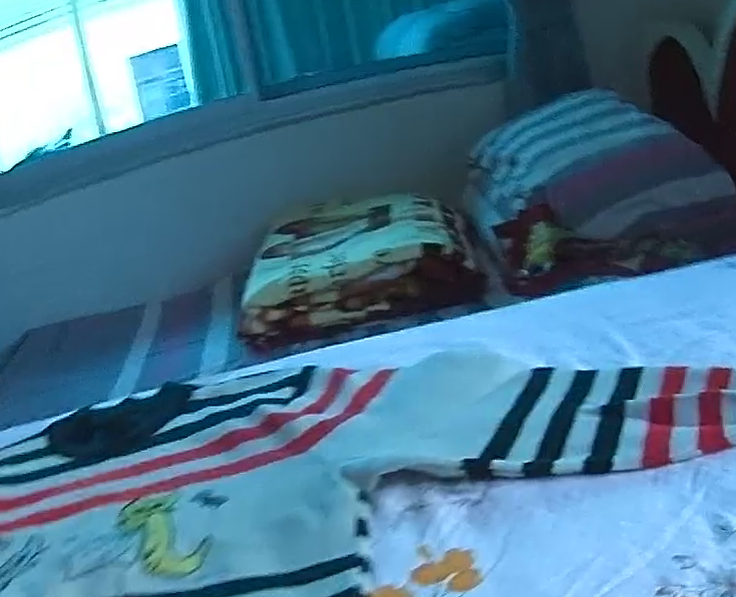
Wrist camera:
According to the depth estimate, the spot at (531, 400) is 0.57 meters from the camera.
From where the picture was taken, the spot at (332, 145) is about 2.10 meters away.
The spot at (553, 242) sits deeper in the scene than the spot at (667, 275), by 0.77 meters.
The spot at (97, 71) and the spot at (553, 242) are 1.47 meters apart.
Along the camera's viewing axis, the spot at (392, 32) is 2.27 meters out.
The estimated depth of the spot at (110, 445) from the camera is 0.66 meters.
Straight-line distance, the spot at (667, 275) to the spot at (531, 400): 0.29 meters.
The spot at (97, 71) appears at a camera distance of 2.12 meters.
